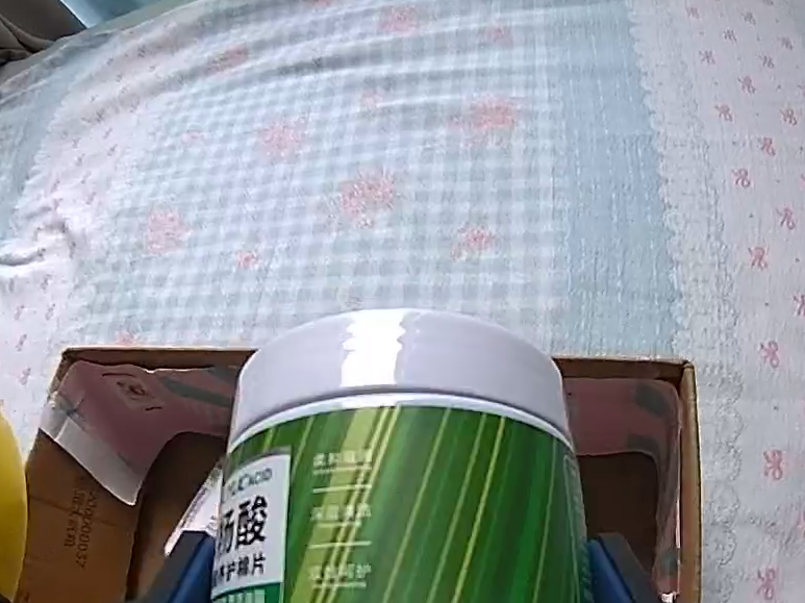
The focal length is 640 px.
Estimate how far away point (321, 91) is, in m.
0.500
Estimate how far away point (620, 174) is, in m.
0.383
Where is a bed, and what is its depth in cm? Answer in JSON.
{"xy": [502, 140], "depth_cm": 42.1}
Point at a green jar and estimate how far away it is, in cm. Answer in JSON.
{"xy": [403, 504], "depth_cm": 9.2}
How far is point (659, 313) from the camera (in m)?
0.338
